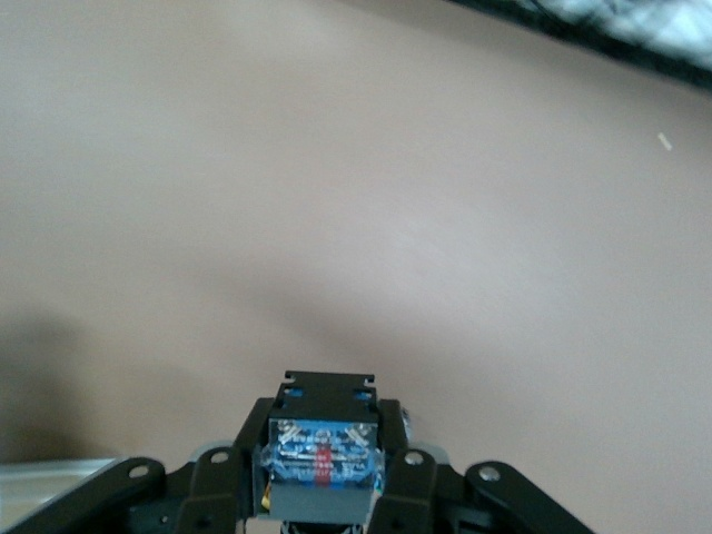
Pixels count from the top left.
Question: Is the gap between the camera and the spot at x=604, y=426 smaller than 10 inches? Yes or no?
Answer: No.

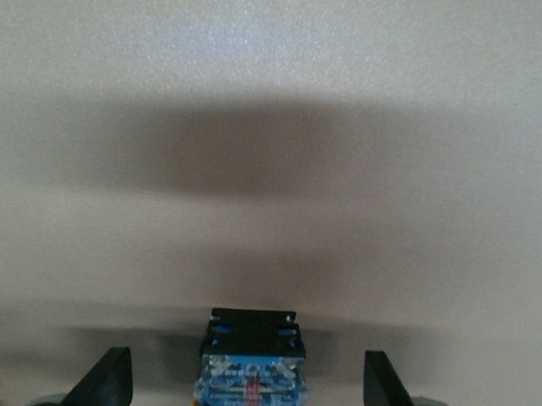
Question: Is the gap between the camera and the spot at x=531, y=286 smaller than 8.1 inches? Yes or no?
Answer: Yes.

